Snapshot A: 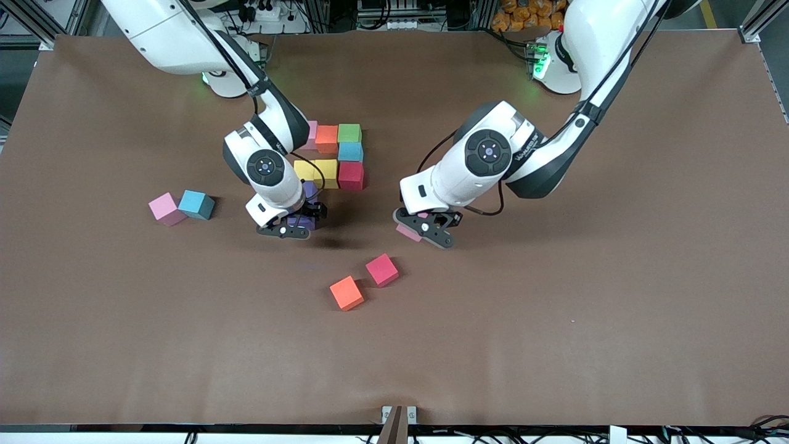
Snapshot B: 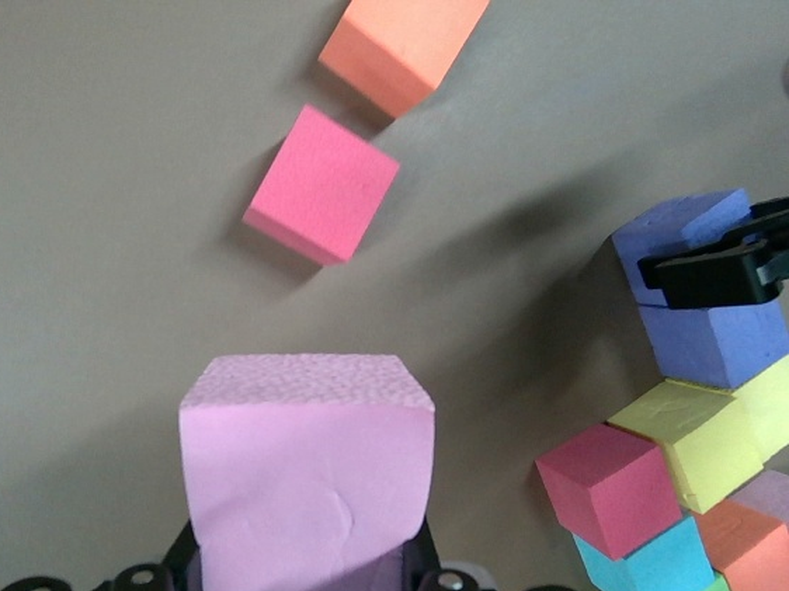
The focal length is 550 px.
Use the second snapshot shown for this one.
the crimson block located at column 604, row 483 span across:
8.8 centimeters
